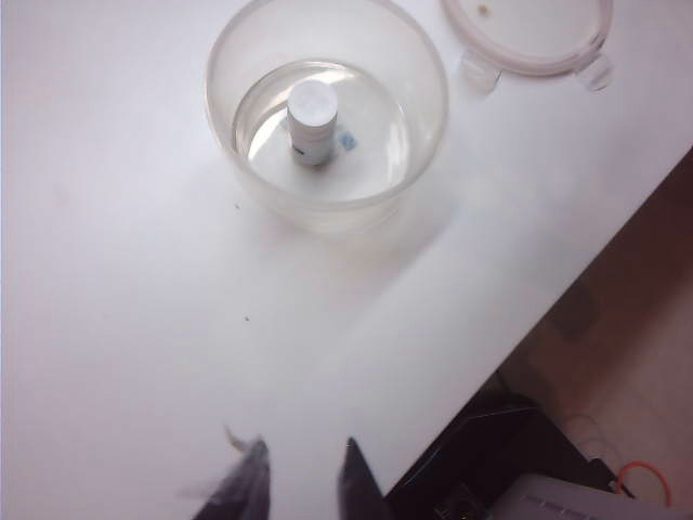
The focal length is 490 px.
- Looking down the gripper's axis, how far ahead of the tips is the lid at (527, 37)?
- approx. 15.8 inches
- Relative to my gripper, is the lid at (527, 37) on the left or the right?
- right
- What vertical jog, in the tool frame, puts the fingertips in line with the lid at (527, 37)?
- up 1.7 inches
